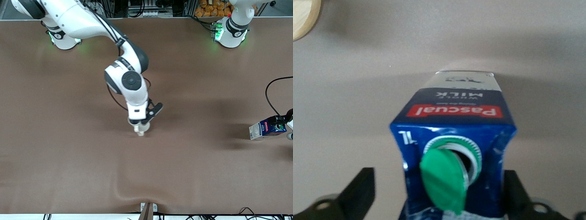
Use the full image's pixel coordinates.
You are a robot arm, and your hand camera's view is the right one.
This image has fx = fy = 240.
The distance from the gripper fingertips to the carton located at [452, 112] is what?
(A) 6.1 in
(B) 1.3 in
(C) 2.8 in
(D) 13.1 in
C
